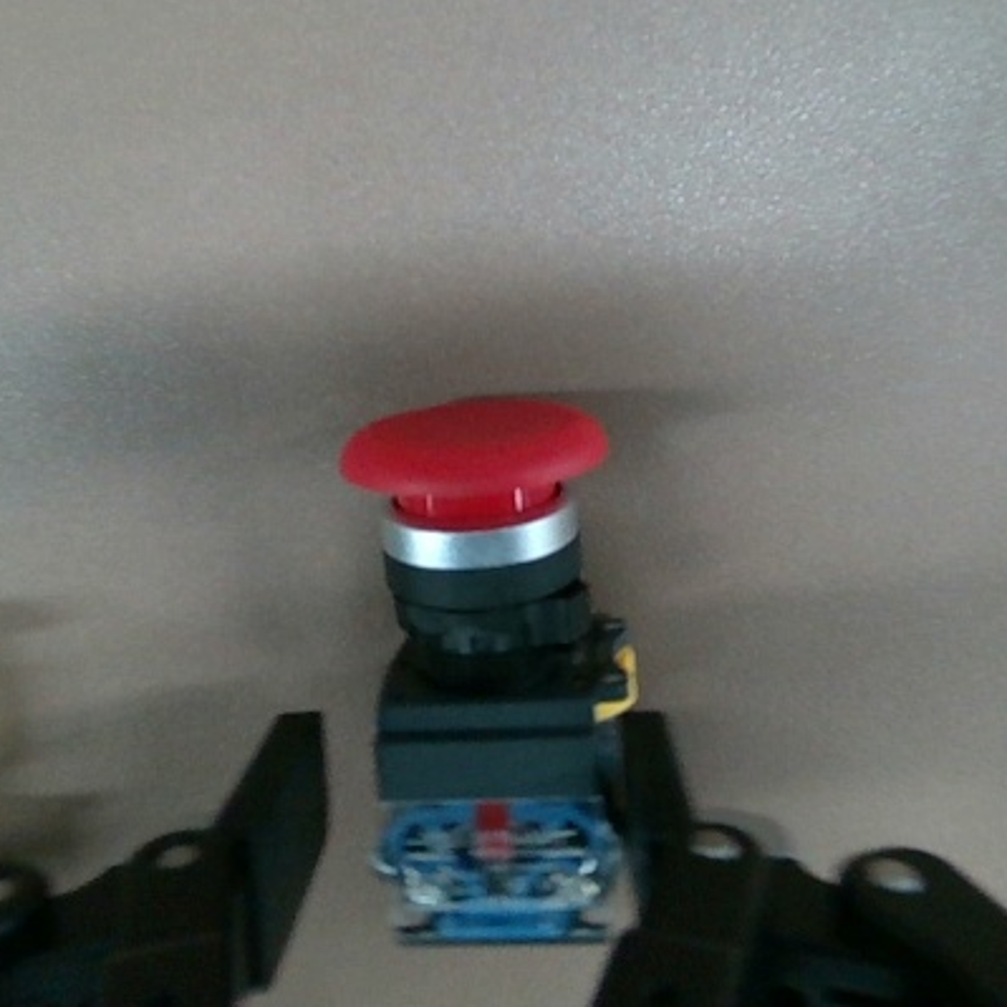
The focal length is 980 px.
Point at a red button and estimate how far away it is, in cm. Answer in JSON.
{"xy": [485, 463], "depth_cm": 14.4}
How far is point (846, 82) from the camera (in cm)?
15.3
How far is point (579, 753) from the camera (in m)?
0.145
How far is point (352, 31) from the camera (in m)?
0.157
